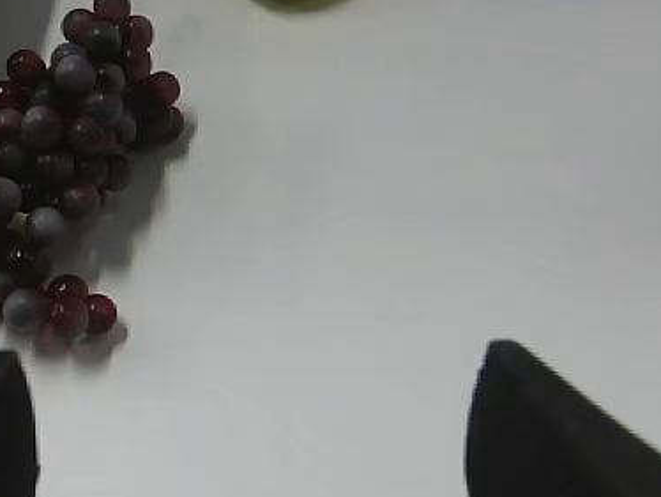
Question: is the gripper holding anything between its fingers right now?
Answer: No, the space between the fingers is empty.

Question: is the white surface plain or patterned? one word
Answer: Plain

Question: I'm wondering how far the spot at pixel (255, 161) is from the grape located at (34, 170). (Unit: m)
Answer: About 0.123 meters, straight-line.

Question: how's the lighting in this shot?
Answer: It's fairly dim, with soft shadows beside the fruit.

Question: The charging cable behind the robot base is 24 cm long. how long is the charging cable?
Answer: The charging cable is 24 cm long.

